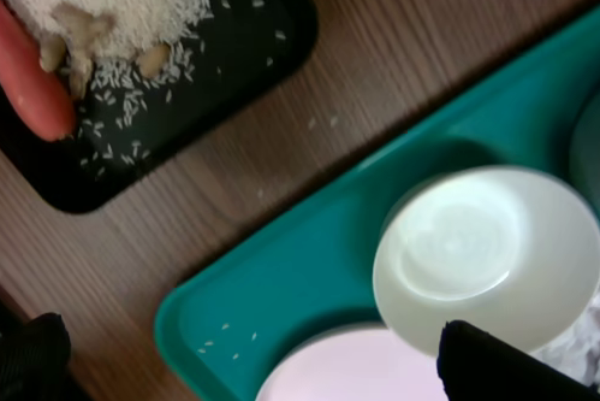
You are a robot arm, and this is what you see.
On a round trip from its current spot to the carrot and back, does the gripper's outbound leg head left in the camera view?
yes
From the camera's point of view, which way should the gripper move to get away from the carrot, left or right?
right
